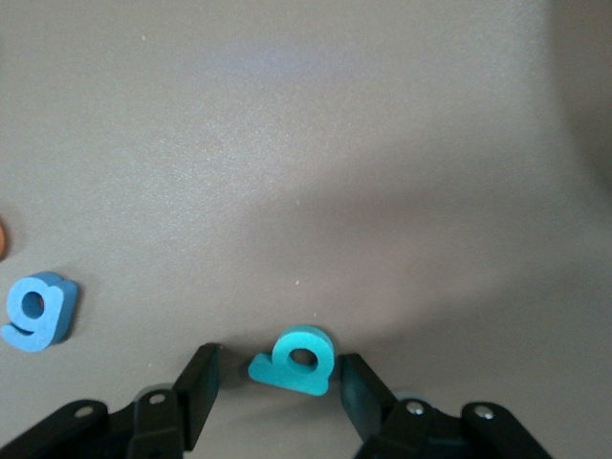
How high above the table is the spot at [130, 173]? 0 mm.
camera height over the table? 142 mm.
